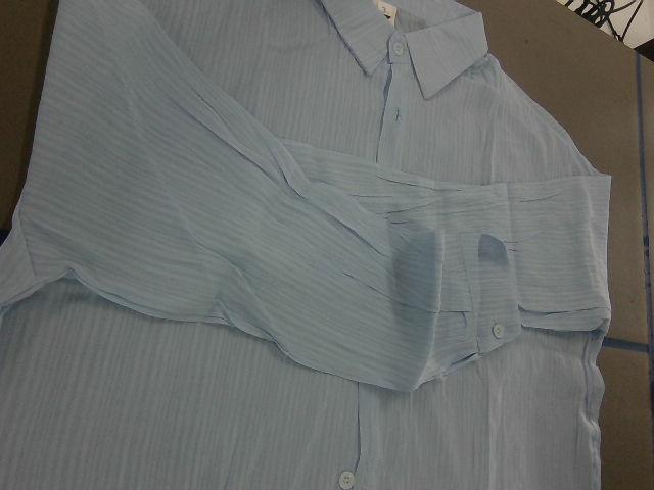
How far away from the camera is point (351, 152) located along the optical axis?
39.9 centimetres

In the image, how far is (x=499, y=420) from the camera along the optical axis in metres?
0.42

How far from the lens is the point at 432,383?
1.308 ft

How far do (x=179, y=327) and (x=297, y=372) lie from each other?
0.299 ft

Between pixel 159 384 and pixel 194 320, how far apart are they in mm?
45

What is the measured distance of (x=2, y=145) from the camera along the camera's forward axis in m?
0.28

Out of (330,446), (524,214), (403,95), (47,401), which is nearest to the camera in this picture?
(47,401)

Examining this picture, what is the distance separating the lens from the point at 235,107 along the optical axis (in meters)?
0.36

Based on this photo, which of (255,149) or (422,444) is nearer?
(255,149)

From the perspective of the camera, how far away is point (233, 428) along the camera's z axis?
1.043 ft

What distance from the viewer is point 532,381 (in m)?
0.45

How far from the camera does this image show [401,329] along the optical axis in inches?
15.30

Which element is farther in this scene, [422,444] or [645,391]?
[645,391]

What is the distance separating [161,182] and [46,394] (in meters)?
0.15

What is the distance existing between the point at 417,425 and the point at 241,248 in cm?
20.1

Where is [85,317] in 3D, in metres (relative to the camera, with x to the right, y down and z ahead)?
(-0.147, 0.043, 0.288)

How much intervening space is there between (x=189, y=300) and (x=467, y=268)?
0.822 ft

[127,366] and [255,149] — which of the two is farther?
[255,149]

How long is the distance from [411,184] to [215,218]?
18.0cm

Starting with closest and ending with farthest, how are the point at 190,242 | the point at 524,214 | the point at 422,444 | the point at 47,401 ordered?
the point at 47,401 < the point at 190,242 < the point at 422,444 < the point at 524,214

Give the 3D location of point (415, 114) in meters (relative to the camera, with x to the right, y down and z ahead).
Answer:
(0.081, -0.123, 0.440)

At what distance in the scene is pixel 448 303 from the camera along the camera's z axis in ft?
1.37

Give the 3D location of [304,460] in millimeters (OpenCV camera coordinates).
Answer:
(-17, 151, 337)
